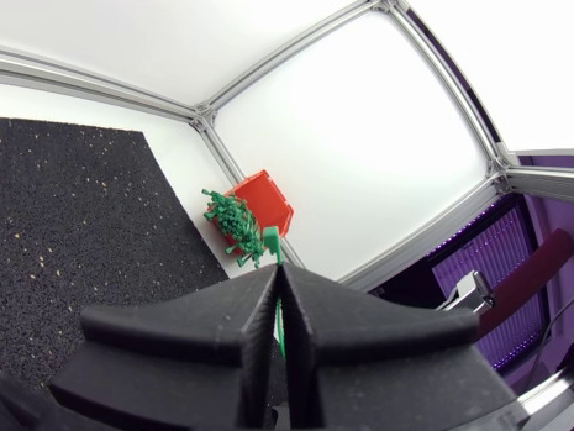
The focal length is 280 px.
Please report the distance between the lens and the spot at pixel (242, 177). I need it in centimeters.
The camera is 85.6 centimeters from the spot at pixel (242, 177).

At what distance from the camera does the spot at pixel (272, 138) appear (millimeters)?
842 millimeters or so.

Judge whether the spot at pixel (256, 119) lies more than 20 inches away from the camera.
yes

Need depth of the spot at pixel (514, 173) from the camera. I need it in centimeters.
Close to 62.8 centimeters.

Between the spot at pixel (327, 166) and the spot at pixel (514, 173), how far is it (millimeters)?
~596 millimeters

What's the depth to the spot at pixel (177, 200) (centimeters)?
Around 49.6 centimeters.

